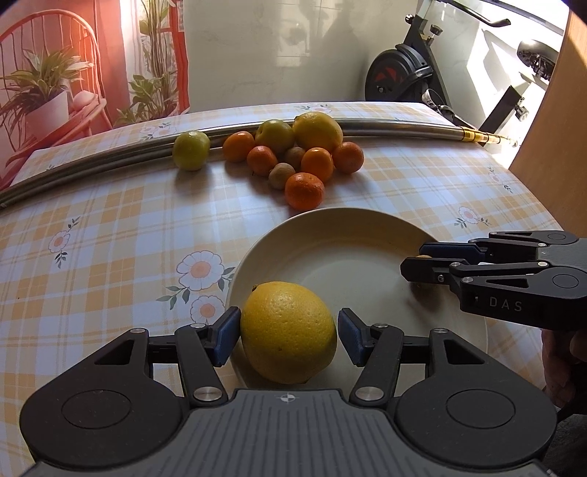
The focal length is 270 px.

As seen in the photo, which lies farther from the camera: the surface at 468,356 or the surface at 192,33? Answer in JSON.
{"estimate": "surface at 192,33"}
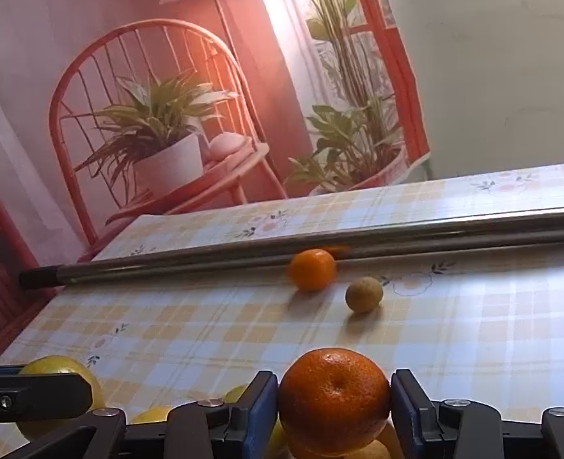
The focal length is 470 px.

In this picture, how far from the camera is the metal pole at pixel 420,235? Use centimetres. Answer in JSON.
{"estimate_cm": 38}
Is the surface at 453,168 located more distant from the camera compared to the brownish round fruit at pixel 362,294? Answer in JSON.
{"estimate": true}
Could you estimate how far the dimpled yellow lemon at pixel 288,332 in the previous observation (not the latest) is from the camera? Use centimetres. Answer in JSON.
{"estimate_cm": 12}
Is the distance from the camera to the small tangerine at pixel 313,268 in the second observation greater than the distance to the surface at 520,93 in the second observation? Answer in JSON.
{"estimate": false}
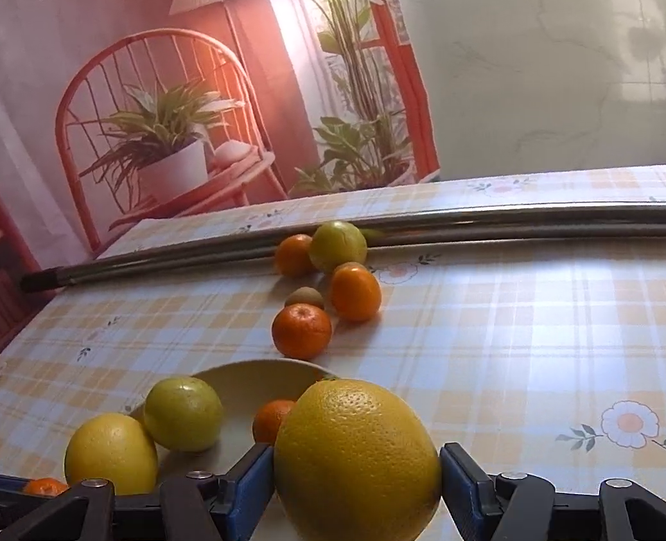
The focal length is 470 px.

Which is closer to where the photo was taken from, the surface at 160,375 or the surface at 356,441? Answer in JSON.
{"estimate": "surface at 356,441"}
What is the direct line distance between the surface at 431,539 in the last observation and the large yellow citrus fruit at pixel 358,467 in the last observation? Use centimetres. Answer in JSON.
{"estimate_cm": 11}
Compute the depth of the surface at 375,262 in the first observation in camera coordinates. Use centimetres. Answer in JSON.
{"estimate_cm": 23}
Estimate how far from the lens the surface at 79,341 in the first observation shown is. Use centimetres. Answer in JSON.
{"estimate_cm": 16}
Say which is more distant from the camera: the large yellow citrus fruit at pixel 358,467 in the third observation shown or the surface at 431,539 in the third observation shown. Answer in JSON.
{"estimate": "surface at 431,539 in the third observation shown"}
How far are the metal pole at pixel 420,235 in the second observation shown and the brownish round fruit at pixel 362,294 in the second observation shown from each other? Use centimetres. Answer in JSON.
{"estimate_cm": 8}
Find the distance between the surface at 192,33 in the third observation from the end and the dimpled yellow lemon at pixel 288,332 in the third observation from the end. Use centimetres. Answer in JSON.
{"estimate_cm": 137}
